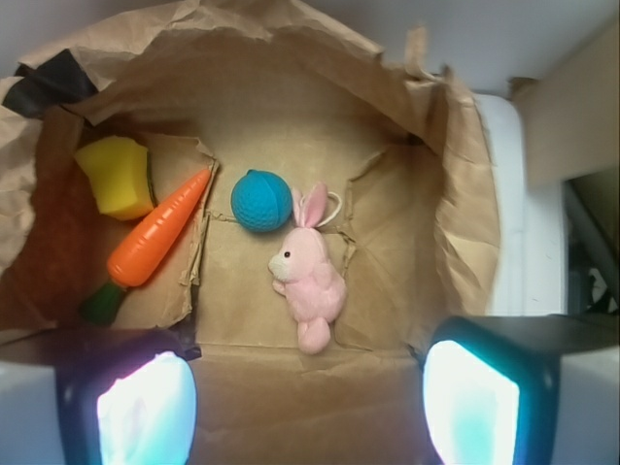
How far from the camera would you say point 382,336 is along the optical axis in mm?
225

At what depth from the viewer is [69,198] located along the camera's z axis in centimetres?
21.1

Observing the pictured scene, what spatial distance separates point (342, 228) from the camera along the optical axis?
227 millimetres

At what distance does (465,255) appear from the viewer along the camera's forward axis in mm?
137

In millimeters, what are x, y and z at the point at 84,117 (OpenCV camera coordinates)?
(-151, -77, 200)

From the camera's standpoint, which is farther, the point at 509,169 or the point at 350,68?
the point at 509,169

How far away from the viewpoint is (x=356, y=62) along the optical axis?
16.6 cm

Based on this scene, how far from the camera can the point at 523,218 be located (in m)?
0.240

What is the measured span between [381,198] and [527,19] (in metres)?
0.133

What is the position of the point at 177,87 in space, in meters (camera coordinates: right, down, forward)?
(-0.090, -0.099, 0.212)

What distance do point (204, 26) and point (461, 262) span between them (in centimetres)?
15.9

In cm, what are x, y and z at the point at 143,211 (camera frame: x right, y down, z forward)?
(-11.0, -1.4, 20.4)

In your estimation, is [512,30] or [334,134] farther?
[334,134]

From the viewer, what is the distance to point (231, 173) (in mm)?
233

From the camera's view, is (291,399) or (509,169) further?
(509,169)

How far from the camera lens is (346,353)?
0.223 meters

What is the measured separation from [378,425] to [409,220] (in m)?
0.136

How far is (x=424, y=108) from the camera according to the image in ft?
0.488

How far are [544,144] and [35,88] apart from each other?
29.9 centimetres

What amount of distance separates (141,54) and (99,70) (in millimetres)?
21

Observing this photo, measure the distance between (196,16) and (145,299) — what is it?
177 millimetres
